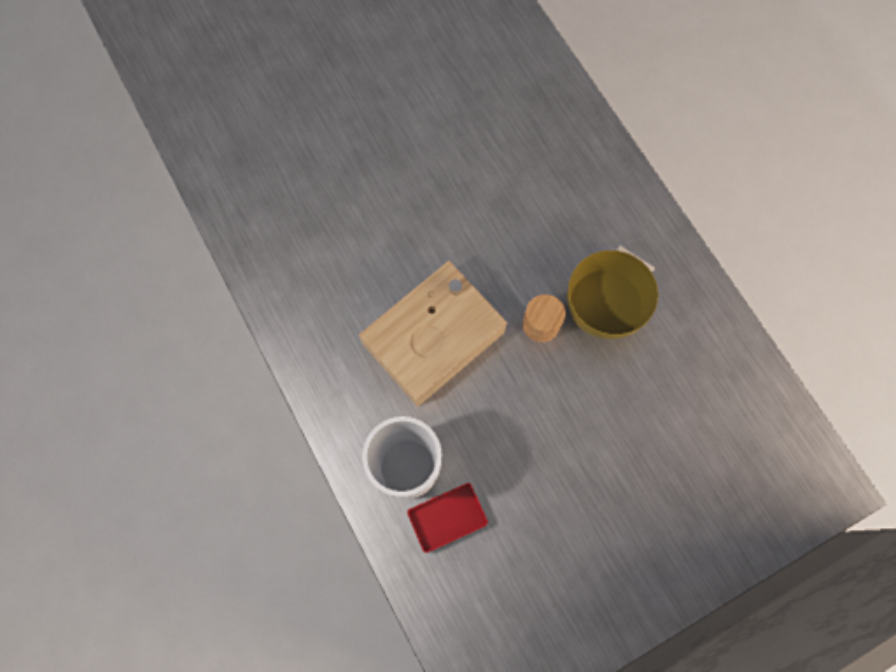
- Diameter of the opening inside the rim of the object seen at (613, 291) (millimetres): 114 mm
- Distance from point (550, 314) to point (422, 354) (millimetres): 172 mm
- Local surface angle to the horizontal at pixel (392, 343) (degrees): 0 deg
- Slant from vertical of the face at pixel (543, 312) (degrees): 90 deg
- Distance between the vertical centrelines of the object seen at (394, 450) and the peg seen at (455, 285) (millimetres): 233 mm
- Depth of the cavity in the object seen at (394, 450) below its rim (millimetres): 124 mm
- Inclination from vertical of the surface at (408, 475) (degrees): 90 deg
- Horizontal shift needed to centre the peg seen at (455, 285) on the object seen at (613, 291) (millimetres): 204 mm
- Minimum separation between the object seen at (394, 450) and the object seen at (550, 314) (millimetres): 195 mm
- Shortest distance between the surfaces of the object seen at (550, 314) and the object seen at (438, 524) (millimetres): 209 mm
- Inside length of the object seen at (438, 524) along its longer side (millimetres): 85 mm
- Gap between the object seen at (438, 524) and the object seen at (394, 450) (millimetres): 9 mm
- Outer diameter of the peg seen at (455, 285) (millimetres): 17 mm
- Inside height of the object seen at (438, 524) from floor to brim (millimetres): 15 mm
